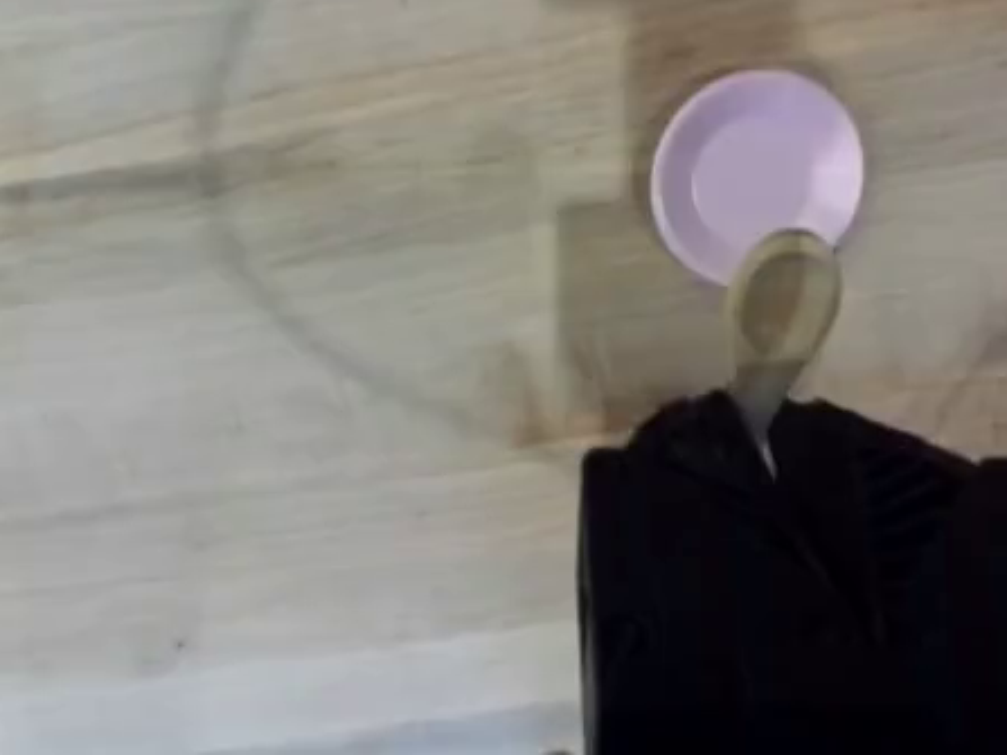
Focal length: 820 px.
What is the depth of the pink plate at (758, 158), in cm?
29.8
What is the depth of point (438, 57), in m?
0.299
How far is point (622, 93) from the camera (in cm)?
30.5
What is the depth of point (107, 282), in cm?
32.4
